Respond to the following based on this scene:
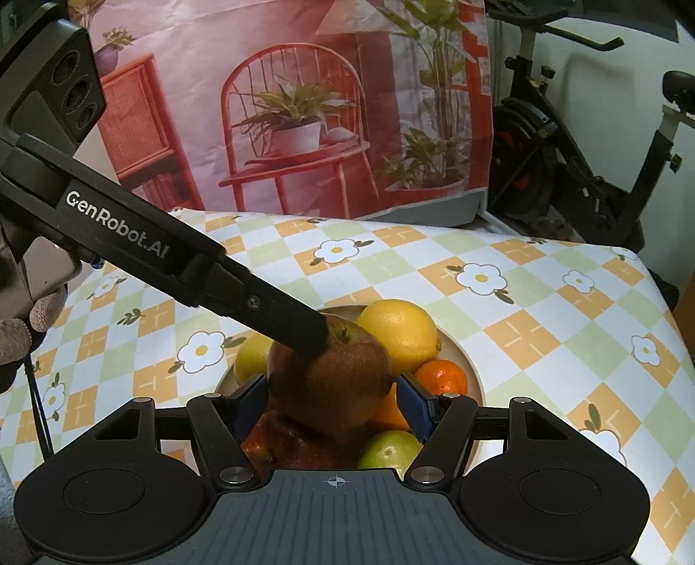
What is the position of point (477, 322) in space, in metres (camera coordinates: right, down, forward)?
(0.132, 0.017, 0.276)

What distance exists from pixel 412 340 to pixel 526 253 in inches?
9.46

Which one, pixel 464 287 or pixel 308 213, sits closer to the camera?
pixel 464 287

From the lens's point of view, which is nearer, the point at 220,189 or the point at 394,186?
the point at 220,189

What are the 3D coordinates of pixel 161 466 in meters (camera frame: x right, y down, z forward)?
(-0.036, 0.034, 0.055)

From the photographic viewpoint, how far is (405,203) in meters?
1.067

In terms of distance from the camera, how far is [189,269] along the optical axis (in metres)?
0.083

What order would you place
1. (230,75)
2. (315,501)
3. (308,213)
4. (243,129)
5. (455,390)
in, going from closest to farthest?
(315,501) → (455,390) → (230,75) → (243,129) → (308,213)

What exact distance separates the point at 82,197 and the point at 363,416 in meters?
0.133

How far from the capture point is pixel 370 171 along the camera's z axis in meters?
0.956

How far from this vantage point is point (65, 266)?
0.101 metres

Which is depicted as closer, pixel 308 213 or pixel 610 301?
pixel 610 301

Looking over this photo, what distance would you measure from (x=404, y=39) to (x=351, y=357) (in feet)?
3.293

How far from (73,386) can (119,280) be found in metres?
0.217

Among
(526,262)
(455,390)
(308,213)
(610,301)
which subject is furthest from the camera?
(308,213)

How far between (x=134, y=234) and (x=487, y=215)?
136.9cm

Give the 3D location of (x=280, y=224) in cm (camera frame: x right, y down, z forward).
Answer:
(-8.1, -12.2, 48.6)

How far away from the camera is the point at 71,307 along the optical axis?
424mm

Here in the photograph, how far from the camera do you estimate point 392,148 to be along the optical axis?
3.043ft

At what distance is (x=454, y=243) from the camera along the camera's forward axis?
37.9cm

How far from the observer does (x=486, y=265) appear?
33.6 cm

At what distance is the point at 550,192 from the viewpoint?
93.3 centimetres

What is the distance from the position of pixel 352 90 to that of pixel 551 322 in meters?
0.826
